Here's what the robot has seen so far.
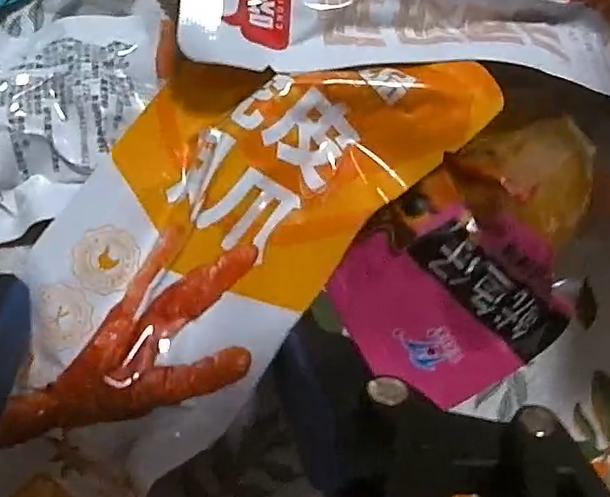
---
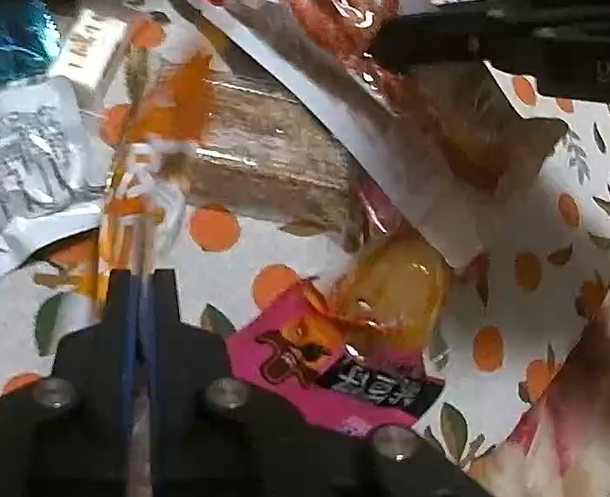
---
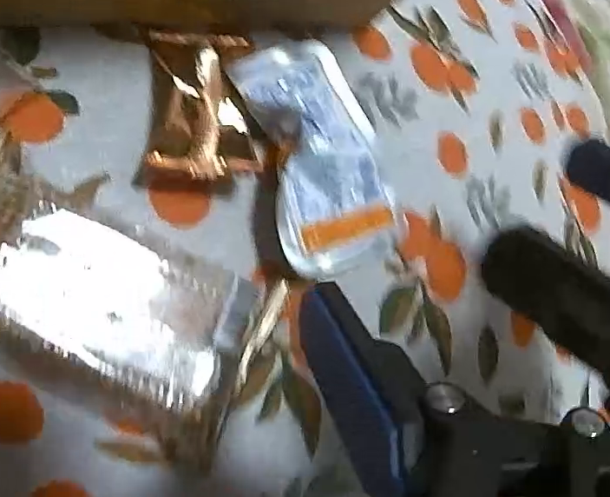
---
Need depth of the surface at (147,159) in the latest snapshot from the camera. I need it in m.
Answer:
0.157 m
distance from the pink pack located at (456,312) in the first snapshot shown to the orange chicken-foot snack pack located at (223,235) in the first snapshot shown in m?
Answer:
0.066 m
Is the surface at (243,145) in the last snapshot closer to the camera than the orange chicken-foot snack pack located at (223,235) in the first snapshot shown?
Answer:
no
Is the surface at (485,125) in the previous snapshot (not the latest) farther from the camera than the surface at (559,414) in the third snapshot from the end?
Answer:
yes
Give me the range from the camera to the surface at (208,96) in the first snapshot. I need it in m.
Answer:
0.115 m
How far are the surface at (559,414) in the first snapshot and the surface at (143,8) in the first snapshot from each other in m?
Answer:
0.178 m
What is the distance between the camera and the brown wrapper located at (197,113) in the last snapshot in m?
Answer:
0.160 m
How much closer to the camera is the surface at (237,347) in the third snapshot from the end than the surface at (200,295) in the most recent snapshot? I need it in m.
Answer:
0.038 m
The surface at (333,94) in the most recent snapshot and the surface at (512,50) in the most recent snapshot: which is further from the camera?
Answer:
the surface at (512,50) in the most recent snapshot
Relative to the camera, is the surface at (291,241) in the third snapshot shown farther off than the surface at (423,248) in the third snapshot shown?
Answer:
no
